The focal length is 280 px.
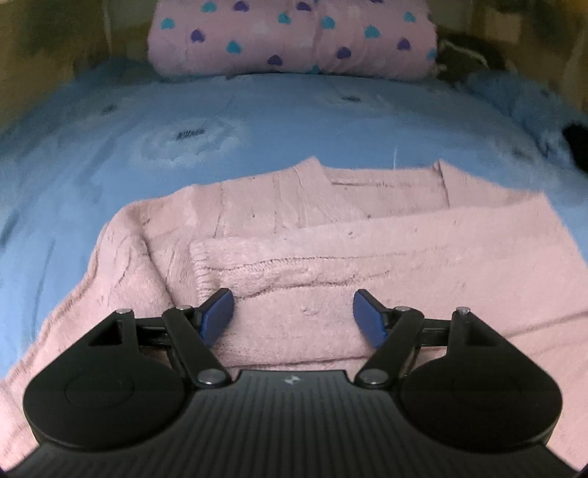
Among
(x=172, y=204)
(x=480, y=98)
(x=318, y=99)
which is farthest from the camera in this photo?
(x=480, y=98)

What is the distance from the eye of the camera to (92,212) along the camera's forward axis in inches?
9.31

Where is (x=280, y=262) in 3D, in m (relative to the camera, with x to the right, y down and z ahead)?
(-0.008, 0.019, 0.164)

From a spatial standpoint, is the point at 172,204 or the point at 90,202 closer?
the point at 172,204

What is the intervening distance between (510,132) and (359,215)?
564 millimetres

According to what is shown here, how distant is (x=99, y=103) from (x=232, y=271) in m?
0.782

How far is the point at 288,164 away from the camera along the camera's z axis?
0.294 meters

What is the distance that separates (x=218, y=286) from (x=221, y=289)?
0.017m

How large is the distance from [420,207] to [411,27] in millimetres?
659

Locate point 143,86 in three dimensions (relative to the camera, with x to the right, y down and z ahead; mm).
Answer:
(-471, -450, 680)

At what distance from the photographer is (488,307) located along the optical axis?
15.4cm

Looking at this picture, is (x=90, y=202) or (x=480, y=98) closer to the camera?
(x=90, y=202)

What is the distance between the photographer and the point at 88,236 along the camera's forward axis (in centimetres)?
20.9

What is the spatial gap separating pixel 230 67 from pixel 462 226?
70.4 centimetres

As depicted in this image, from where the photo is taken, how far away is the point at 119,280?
136mm

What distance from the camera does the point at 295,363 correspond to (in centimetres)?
13.3

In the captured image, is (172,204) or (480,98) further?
(480,98)

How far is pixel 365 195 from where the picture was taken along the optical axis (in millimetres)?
250

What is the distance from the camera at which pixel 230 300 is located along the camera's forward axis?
138mm

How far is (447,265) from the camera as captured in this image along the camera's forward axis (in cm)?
18.1

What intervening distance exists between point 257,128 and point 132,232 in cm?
25.9

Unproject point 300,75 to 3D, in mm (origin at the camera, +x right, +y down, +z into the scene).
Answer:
(18, -423, 667)

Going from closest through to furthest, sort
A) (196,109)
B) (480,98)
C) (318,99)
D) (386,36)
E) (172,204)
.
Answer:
(172,204) → (196,109) → (318,99) → (386,36) → (480,98)
